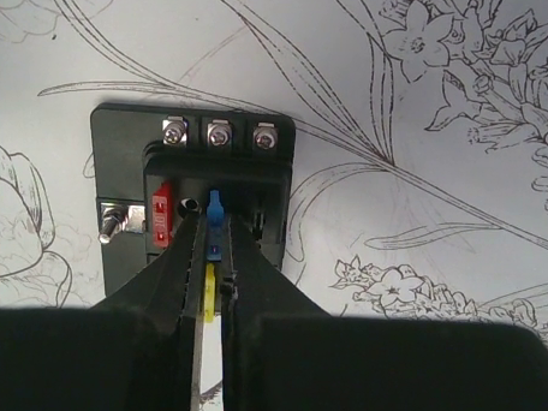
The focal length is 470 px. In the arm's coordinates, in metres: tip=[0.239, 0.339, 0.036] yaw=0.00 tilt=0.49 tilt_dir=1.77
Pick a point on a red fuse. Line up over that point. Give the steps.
Red fuse: pixel (162, 197)
Going straight down, the gripper lands at: (206, 209)
Gap right in the picture ≈ -0.014 m
Gap up in the picture ≈ 0.006 m
Picture right, in the arm's axes = (cos(yaw), sin(yaw)) = (cos(0.00), sin(0.00)) = (1.000, 0.000)
Picture up, in the arm's axes = (-sin(yaw), cos(yaw)) = (0.000, 1.000)
Move = gap right × picture right + gap up × picture up = -0.014 × (1.000, 0.000) + 0.006 × (0.000, 1.000) = (-0.014, 0.006) m
Goal = tip + move = (0.239, 0.339) + (-0.014, 0.006) = (0.225, 0.345) m
Length of the move = √((-0.014)² + 0.006²) = 0.015 m
Lined up before moving (within 0.02 m)? 0.015 < 0.02, so yes
